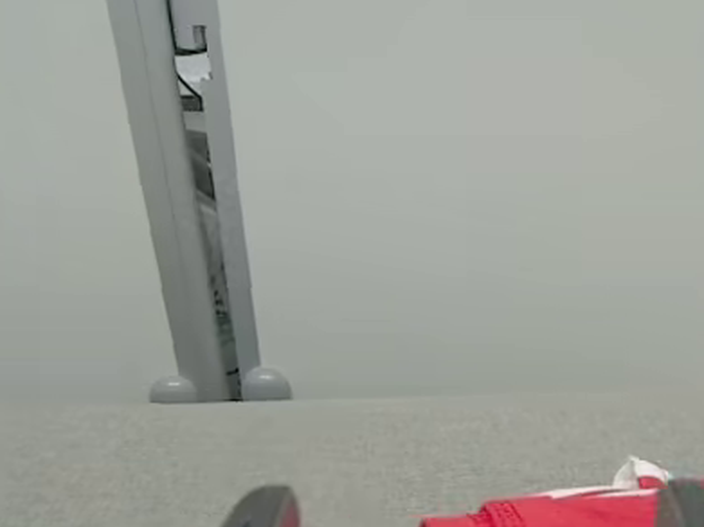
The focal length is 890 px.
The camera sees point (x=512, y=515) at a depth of 8.4 inches.
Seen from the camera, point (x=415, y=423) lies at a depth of 16.4 inches.
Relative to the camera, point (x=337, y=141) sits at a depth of 27.2 inches.
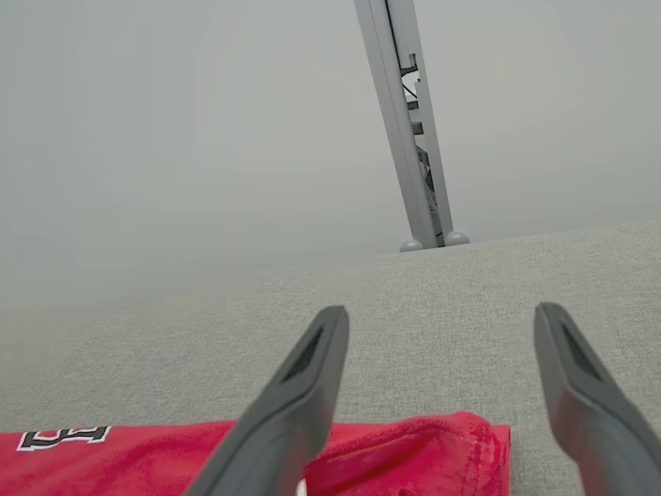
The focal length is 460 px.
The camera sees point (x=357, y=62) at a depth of 25.3 inches.
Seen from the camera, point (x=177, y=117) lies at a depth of 29.7 inches.
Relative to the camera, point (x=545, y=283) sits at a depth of 12.5 inches.
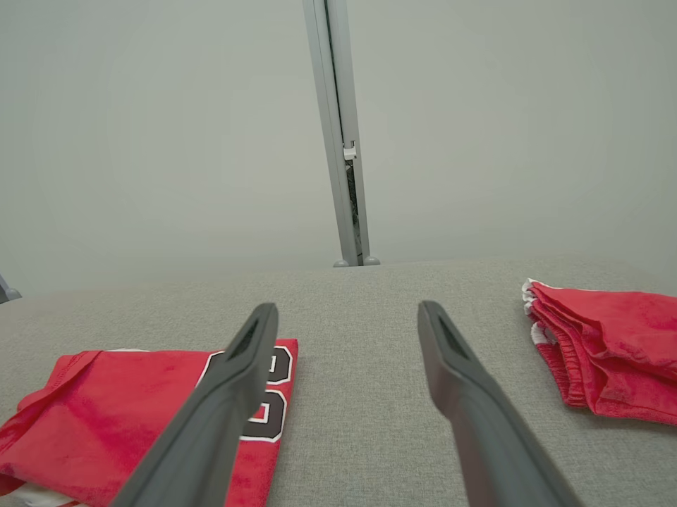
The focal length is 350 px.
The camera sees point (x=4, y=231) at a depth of 35.9 inches.
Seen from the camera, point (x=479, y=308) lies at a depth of 15.0 inches.
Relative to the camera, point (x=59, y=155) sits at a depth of 31.8 inches.
